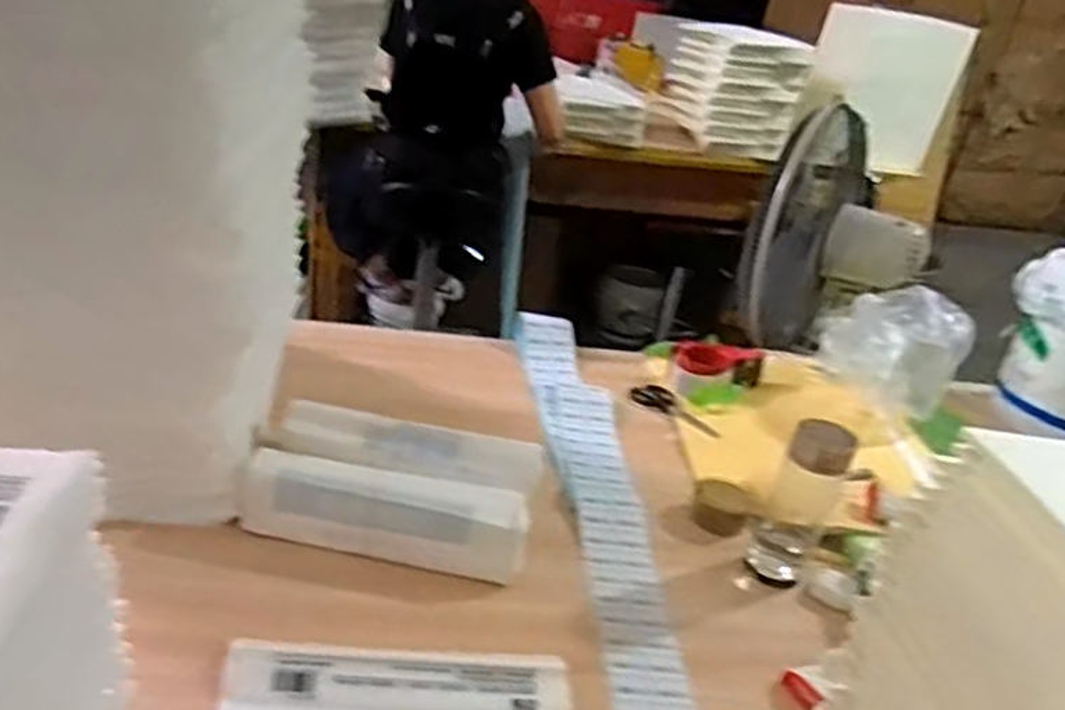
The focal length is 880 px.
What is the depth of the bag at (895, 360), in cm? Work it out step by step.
Endpoints: (821, 320), (944, 394)
True size: about 21.4 cm
Size in the image = sqrt((944 - 821)^2 + (394 - 320)^2) = 144 px
Distance from the camera = focal length * true size / size in the image = 880 * 21.4 / 144 = 130.8 cm
